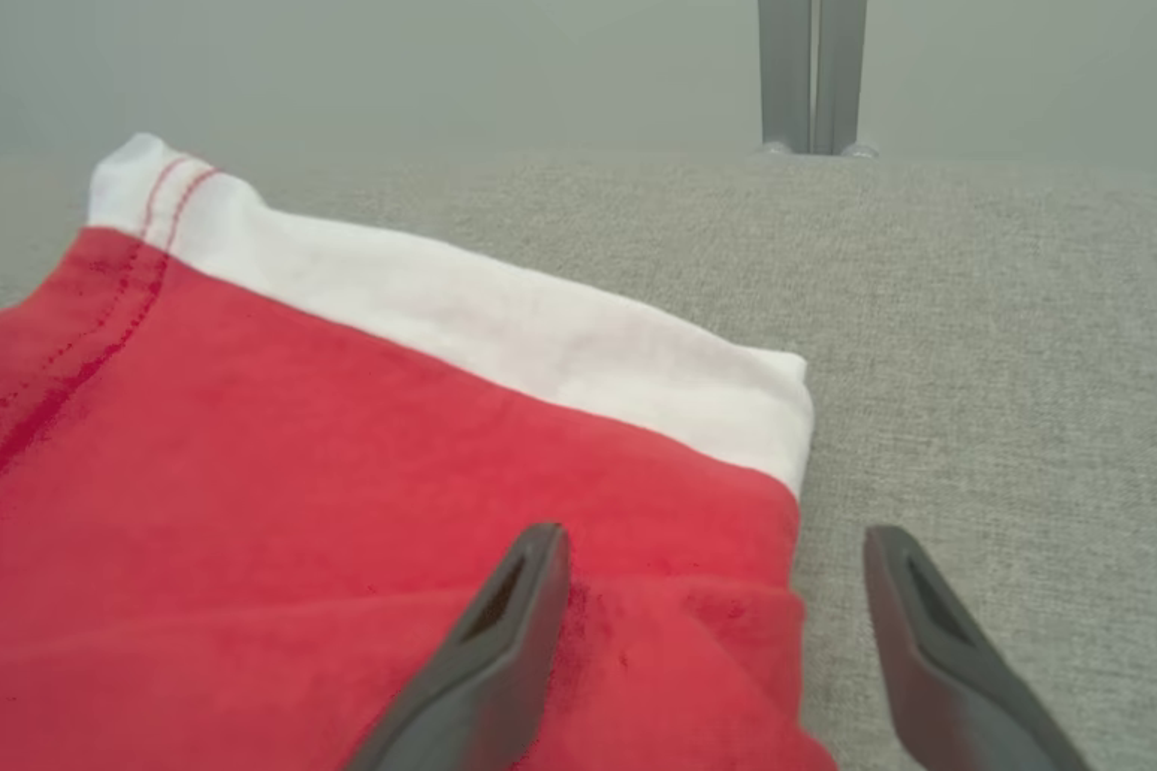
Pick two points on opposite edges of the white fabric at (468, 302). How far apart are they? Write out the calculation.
Real size ≈ 14.9 cm
Edges: (99, 165), (810, 430)
Size in pixels = √((810 - 99)² + (430 - 165)²) = 759 px
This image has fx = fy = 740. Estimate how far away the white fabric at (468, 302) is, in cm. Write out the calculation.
Depth = focal length × real size / size in pixels = 740 × 14.9 / 759 = 14.5 cm
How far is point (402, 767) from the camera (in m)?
0.07
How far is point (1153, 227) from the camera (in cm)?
23.8
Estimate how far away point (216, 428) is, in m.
0.13
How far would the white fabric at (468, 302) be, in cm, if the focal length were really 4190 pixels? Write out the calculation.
Depth = focal length × real size / size in pixels = 4190 × 14.9 / 759 = 82.3 cm
